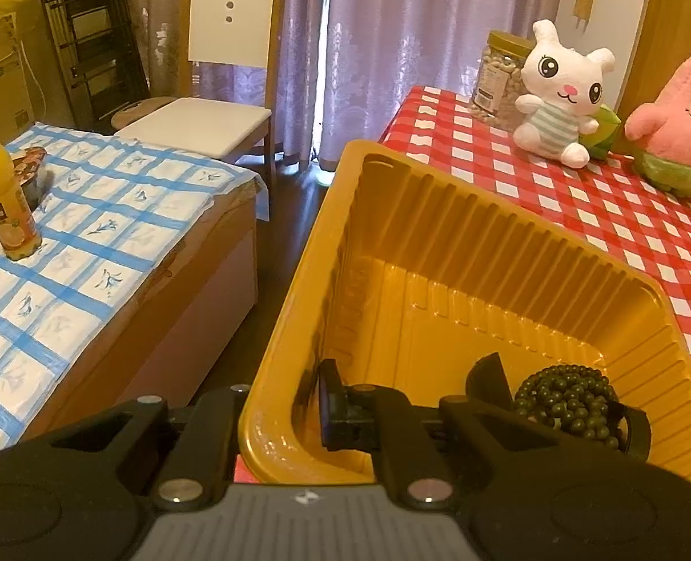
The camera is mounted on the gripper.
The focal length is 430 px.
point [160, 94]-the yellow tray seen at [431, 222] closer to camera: the yellow tray seen at [431, 222]
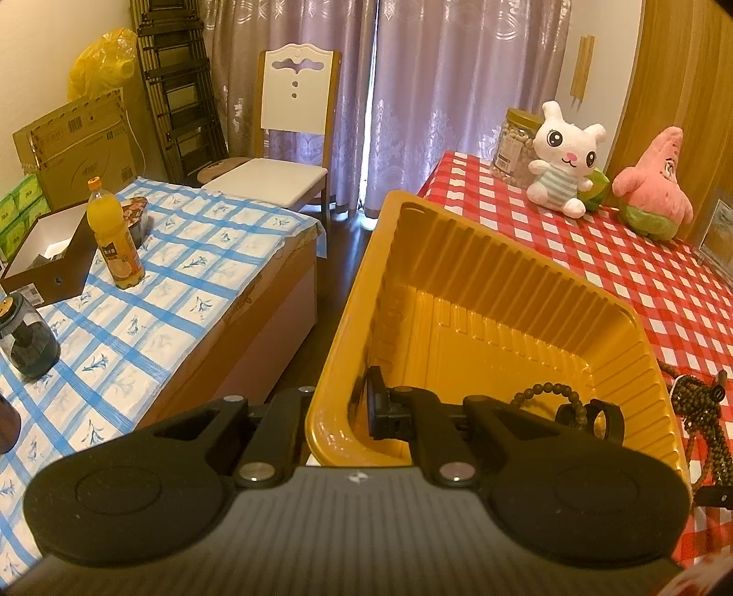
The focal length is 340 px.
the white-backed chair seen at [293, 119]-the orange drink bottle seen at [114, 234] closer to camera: the orange drink bottle
